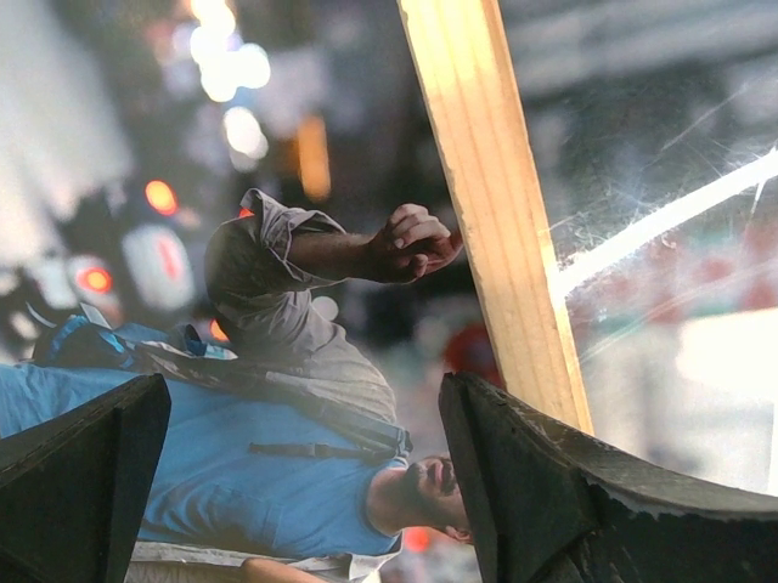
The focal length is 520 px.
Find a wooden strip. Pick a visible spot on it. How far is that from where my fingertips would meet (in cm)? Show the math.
Where the fingertips would meet: at (307, 385), depth ≈ 14.8 cm
Wooden strip: at (454, 29), depth ≈ 11.7 cm
Forward = object depth − fingertip depth = 11.7 − 14.8 = -3.1 cm
Right of the fingertips ≈ 3.5 cm
Down from the fingertips ≈ -8.5 cm
Total distance = √(forward² + right² + down²) = √((-3.1)² + 3.5² + (-8.5)²) = 9.7 cm
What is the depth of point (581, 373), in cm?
14.5
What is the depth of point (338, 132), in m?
0.131
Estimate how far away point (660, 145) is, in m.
0.121
